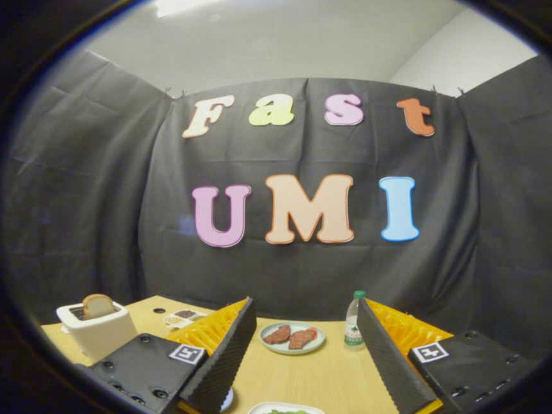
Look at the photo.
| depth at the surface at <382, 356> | 6.9cm |
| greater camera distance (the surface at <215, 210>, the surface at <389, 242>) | the surface at <215, 210> |
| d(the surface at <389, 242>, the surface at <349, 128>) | 62.5cm |
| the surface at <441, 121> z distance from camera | 77.6cm |
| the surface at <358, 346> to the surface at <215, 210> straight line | 81.3cm |
